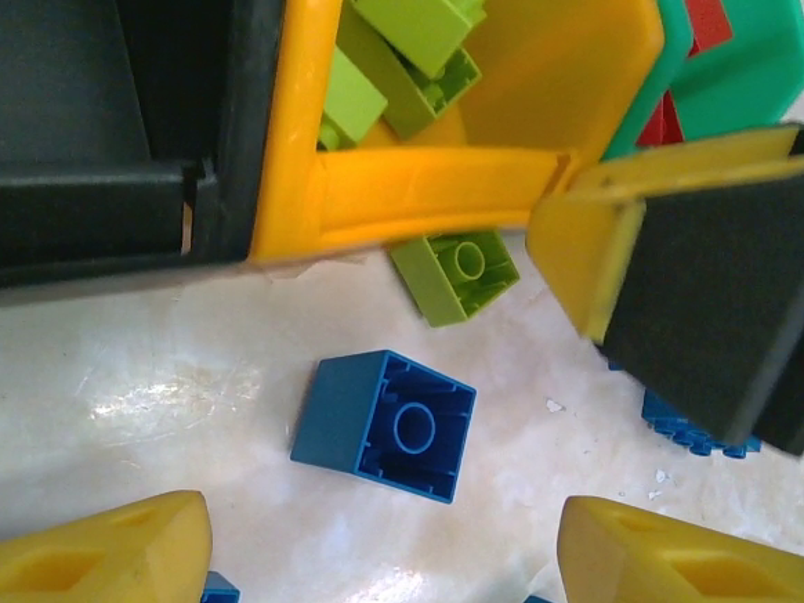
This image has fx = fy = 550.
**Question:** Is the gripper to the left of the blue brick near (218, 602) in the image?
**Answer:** No.

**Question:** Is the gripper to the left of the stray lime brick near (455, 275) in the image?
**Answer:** Yes.

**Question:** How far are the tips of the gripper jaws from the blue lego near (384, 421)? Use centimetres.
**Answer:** It measures 5.2 cm.

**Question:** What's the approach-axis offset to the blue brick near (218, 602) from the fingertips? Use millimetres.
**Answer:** About 16 mm along the axis.

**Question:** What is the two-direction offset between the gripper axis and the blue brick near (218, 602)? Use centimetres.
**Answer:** Shift 3.9 cm to the left and 4.4 cm down.

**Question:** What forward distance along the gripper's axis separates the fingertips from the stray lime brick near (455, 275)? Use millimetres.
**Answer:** 102 mm ahead.

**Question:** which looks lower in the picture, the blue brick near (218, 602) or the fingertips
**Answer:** The blue brick near (218, 602) is lower in the picture.

